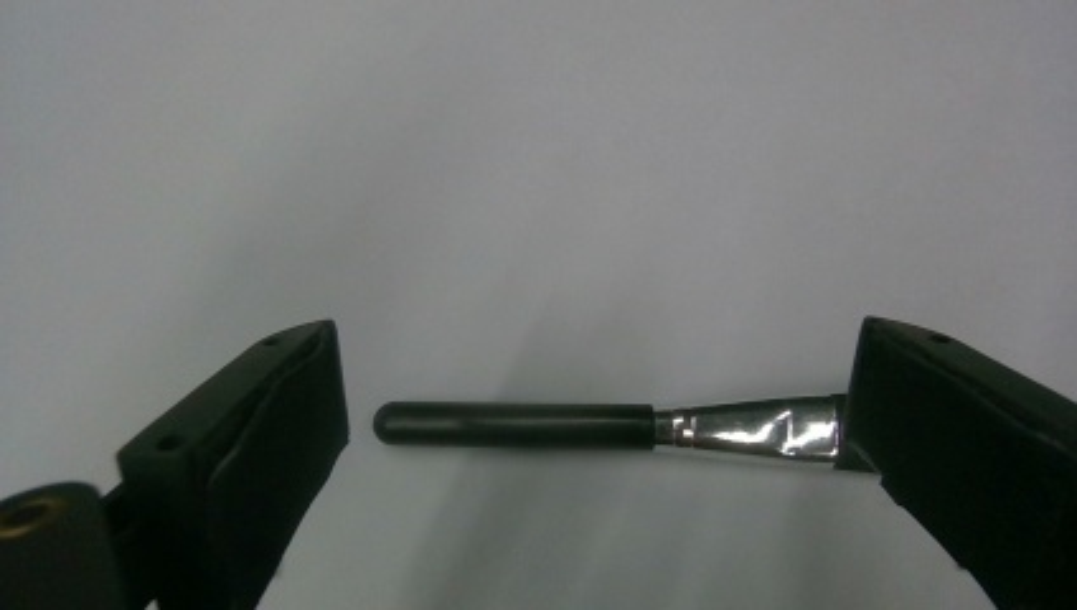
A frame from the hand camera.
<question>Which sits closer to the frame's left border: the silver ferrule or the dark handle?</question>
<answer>The dark handle.</answer>
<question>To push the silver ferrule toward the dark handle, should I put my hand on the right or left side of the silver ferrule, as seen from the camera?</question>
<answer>Right.</answer>
